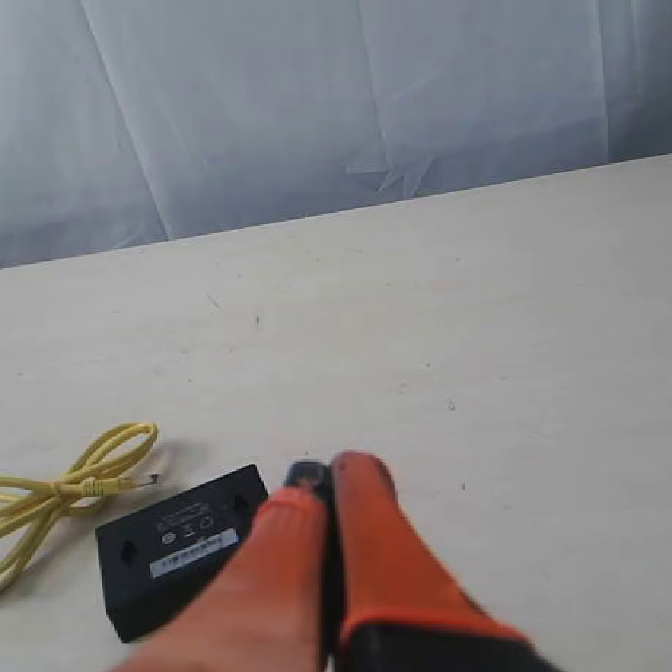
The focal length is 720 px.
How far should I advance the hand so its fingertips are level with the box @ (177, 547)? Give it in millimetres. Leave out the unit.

169

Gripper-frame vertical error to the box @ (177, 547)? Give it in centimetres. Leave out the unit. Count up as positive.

-13.7

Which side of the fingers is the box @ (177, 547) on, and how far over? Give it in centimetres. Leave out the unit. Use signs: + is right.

-7.0

